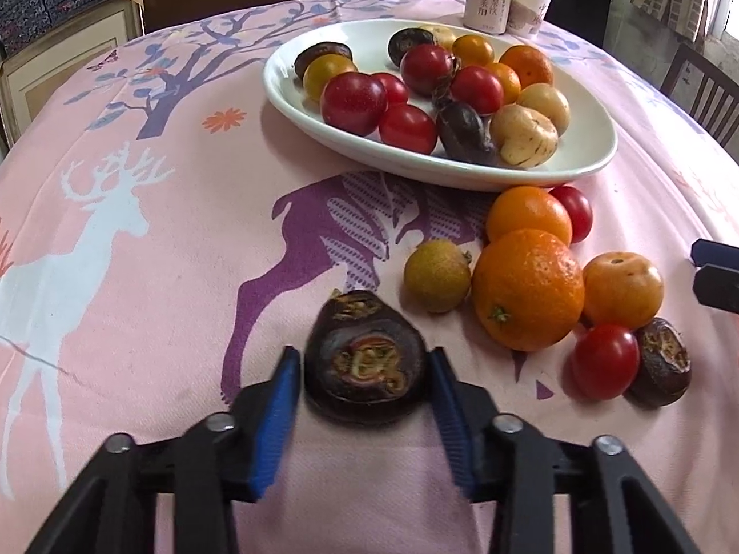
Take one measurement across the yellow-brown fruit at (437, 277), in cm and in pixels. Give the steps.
Actual size ~ 2.9 cm
Opposite edges: (437, 239), (437, 313)
Size in pixels = 313 - 239 = 74 px
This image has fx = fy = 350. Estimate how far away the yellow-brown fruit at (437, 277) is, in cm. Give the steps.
Distance = focal length * actual size / size in pixels = 350 * 2.9 / 74 = 13.7 cm
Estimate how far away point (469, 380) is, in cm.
12.5
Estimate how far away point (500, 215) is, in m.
0.143
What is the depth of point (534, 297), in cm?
10.4
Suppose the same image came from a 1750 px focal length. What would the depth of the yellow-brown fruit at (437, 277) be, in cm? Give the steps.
Distance = focal length * actual size / size in pixels = 1750 * 2.9 / 74 = 68.6 cm
